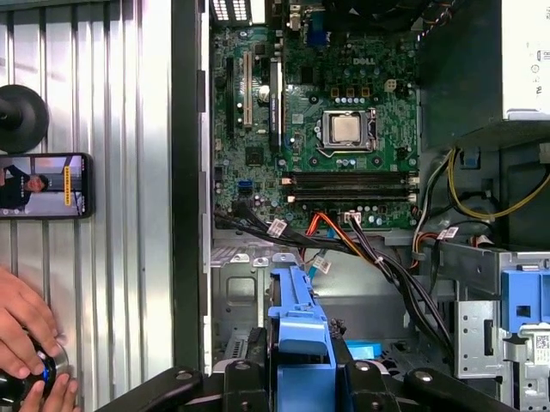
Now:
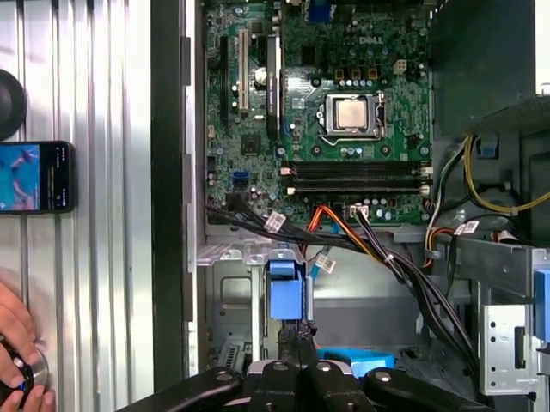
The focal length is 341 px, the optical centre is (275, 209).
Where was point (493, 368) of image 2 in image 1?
[466, 355]
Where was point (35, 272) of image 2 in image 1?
[56, 272]
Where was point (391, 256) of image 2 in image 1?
[381, 258]
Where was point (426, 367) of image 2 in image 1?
[413, 359]
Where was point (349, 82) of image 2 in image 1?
[343, 100]
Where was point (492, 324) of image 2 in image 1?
[465, 318]
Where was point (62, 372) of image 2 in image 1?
[80, 363]
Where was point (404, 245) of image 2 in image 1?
[394, 248]
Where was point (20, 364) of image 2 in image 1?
[43, 356]
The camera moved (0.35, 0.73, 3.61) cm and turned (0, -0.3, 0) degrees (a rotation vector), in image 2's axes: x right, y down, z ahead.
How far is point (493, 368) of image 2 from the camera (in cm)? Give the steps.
Match in image 1: (466, 355)
Lens distortion: small
Without the rotation = (466, 355) rotated by (0, 0.3, 0) degrees = (468, 355)
Shift in x = 468 - 493 = -25 px
Pixels from centre = 468 - 275 = 193 px
Depth = (focal length * move right - pixels from centre * move ahead) / shift = (341 * 0.35 - 193 * 3.61) / (-25) = (119.35 - 696.73) / (-25) = -577.38 / (-25) = 23.1 cm
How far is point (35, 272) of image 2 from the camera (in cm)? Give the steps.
Match in image 1: (56, 272)
Lens distortion: small
Without the rotation = (56, 272) rotated by (0, 0.3, 0) degrees = (59, 272)
Shift in x = 59 - 35 = 24 px
Pixels from centre = 59 - 275 = -216 px
Depth = (focal length * move right - pixels from centre * move ahead) / shift = (341 * 0.35 - (-216) * 3.61) / 24 = (119.35 - (-779.76)) / 24 = 899.11 / 24 = 37.5 cm
